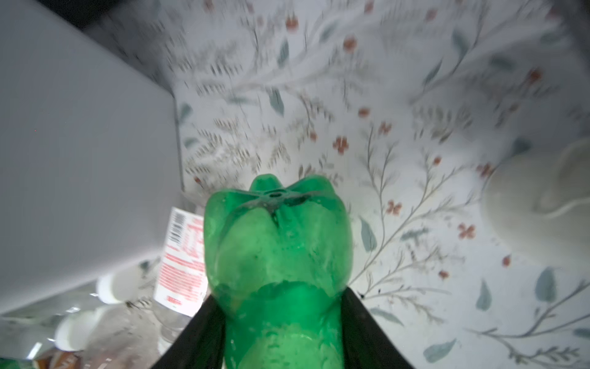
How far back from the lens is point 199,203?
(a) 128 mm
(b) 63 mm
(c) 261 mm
(c) 261 mm
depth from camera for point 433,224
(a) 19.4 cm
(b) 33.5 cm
(a) 19.4 cm
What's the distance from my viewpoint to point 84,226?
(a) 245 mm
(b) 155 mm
(b) 155 mm
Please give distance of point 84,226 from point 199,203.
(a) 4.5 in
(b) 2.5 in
(a) 4.5 in
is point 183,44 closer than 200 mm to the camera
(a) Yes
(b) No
(b) No
